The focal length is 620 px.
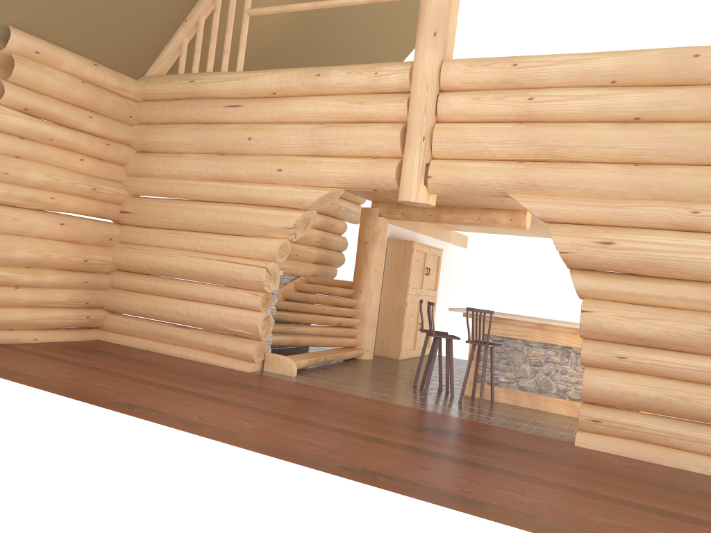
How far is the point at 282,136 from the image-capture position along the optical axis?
891cm

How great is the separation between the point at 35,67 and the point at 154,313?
394cm

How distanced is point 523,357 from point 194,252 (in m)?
5.22

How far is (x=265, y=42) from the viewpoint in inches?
456

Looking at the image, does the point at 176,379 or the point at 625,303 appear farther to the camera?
the point at 176,379

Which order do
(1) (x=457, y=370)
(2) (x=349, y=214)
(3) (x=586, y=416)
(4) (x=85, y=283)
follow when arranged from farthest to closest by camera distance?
(2) (x=349, y=214), (1) (x=457, y=370), (4) (x=85, y=283), (3) (x=586, y=416)

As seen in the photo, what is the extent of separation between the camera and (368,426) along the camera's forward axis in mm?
6509

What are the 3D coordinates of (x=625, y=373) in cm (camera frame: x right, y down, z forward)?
(296, 117, 674)

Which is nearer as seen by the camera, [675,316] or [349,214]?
[675,316]

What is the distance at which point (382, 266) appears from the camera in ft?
39.7

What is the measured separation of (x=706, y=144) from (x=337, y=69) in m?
4.75

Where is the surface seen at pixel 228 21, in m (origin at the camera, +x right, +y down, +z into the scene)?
(-2.01, -3.89, 9.76)

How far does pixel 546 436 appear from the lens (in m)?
7.07

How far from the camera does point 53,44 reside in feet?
29.3

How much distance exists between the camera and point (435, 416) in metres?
7.43

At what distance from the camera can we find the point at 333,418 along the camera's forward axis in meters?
6.69

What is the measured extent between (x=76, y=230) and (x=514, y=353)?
694 centimetres

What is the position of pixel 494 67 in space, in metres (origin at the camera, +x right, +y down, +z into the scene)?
(1.72, -2.45, 7.59)

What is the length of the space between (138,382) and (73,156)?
4.11 m

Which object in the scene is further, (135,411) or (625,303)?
(625,303)

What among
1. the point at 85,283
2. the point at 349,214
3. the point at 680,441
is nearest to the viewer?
the point at 680,441

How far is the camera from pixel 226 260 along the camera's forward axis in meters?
9.22

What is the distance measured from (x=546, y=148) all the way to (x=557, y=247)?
3.93ft
